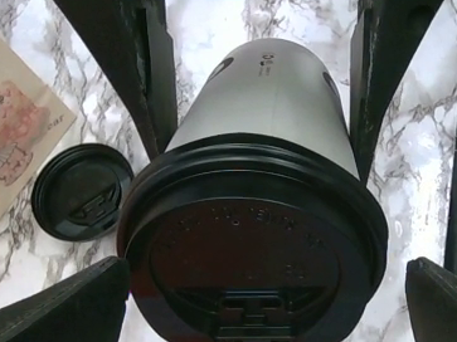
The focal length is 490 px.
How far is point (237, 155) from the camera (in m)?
0.13
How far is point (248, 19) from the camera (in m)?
0.49
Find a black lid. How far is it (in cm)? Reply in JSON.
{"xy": [79, 189], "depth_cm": 44.3}
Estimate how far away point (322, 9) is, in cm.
49.5
